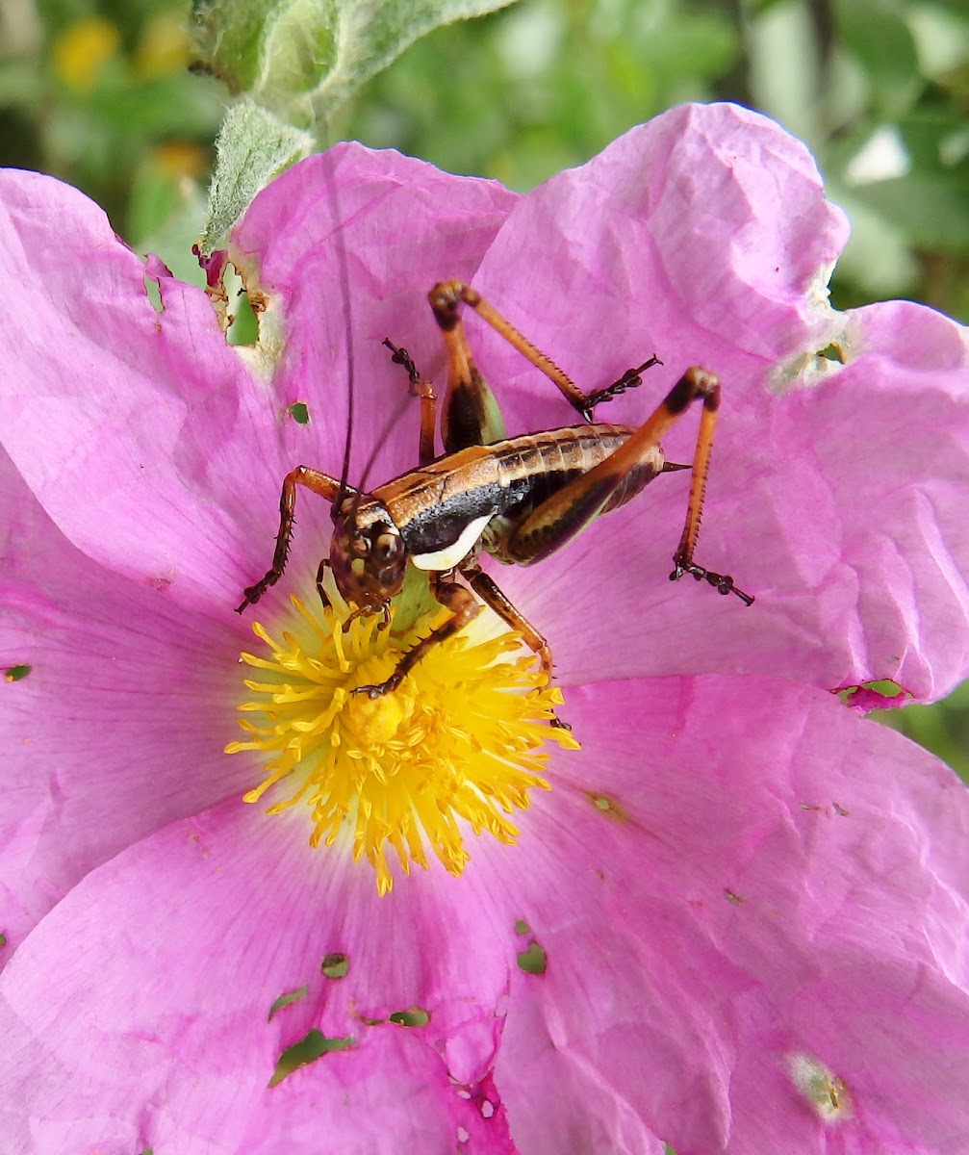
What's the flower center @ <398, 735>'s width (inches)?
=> 0.5 inches
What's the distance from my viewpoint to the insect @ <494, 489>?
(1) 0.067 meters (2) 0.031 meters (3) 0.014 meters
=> (1) 0.067 meters
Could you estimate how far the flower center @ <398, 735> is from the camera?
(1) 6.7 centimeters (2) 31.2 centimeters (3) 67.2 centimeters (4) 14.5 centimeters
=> (1) 6.7 centimeters
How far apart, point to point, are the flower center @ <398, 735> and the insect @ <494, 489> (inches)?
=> 0.4 inches
